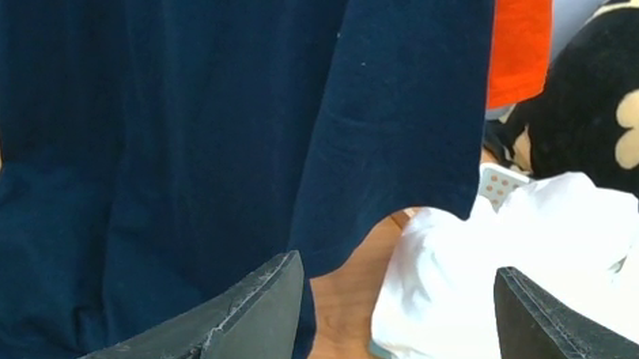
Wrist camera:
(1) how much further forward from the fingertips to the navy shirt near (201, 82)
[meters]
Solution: 0.197 m.
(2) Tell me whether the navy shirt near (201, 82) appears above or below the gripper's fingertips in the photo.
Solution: Above.
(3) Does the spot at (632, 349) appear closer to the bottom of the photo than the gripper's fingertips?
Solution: Yes.
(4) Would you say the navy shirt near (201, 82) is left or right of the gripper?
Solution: Left.
